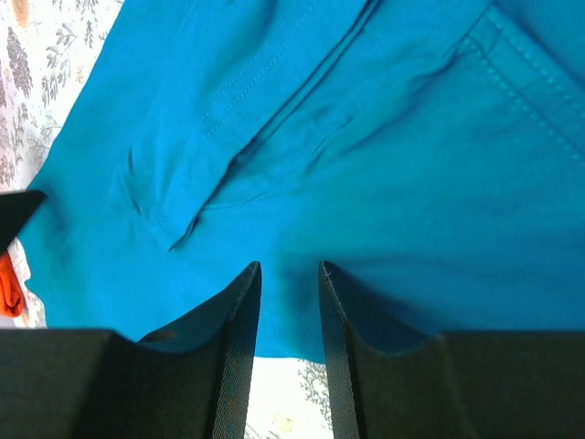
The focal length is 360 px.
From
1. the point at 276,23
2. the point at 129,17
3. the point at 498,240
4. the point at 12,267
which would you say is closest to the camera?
the point at 498,240

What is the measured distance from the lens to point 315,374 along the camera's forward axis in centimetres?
17.3

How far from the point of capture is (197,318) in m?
0.087

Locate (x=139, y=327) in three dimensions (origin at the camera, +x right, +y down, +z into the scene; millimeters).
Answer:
(-117, 79, 272)

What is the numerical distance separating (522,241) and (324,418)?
12.8 centimetres

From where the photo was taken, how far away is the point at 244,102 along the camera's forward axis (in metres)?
0.140

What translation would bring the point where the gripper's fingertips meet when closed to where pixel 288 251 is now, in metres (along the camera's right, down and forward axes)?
(-0.001, -0.007, 0.008)

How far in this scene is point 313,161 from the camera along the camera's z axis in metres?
0.135

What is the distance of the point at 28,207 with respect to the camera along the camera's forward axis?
1.045 feet

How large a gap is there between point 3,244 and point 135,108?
198 mm

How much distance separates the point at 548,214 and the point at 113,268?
11.20 inches

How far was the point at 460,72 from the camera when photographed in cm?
10.0

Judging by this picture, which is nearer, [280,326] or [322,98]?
[322,98]

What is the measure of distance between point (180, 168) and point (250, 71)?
2.32 inches

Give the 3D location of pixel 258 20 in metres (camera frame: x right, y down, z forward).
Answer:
(-0.012, -0.073, 0.128)

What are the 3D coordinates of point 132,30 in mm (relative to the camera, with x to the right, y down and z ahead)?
(-83, -100, 184)

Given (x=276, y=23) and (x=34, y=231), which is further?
(x=34, y=231)

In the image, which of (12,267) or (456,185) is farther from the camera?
(12,267)

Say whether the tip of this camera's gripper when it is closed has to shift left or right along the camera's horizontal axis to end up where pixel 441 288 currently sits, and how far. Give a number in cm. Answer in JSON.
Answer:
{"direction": "right", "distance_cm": 5.1}

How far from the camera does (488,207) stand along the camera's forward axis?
104 millimetres

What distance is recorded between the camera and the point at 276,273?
165mm

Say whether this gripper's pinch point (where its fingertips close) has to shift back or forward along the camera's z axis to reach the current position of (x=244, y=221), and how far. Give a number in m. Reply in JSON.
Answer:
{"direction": "forward", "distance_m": 0.020}

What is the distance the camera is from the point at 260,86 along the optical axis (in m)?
0.135

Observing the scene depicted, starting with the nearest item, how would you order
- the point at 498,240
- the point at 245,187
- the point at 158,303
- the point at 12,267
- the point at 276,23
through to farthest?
the point at 498,240, the point at 276,23, the point at 245,187, the point at 158,303, the point at 12,267

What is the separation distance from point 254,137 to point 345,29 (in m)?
0.052

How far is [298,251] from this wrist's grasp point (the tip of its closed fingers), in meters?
0.009

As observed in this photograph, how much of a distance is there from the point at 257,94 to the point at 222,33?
0.027 meters
